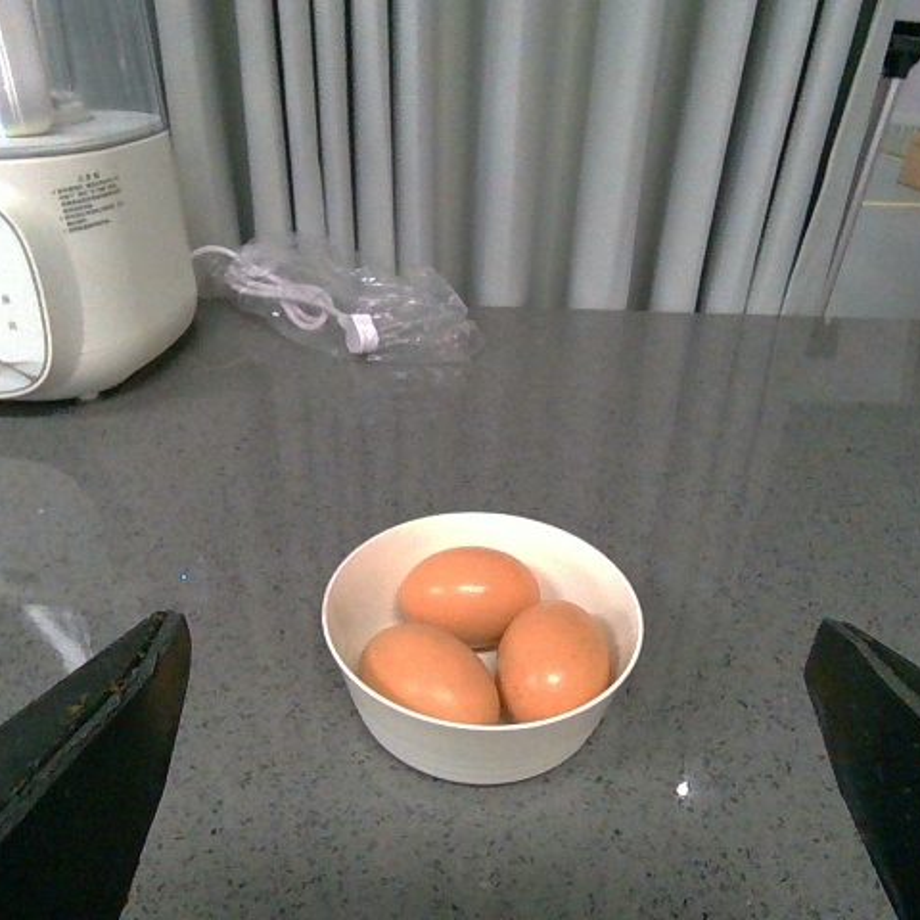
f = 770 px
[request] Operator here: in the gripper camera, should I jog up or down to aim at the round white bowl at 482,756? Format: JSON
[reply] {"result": "down"}
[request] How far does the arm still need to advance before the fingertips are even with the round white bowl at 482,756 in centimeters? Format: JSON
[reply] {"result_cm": 9.9}
